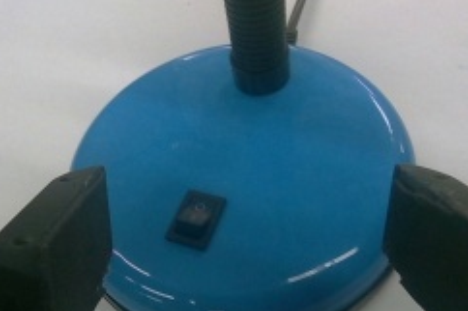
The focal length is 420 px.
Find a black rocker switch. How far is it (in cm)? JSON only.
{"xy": [200, 211], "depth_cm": 14.8}
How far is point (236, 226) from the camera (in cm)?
14.5
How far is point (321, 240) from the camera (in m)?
0.139
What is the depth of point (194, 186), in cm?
15.6
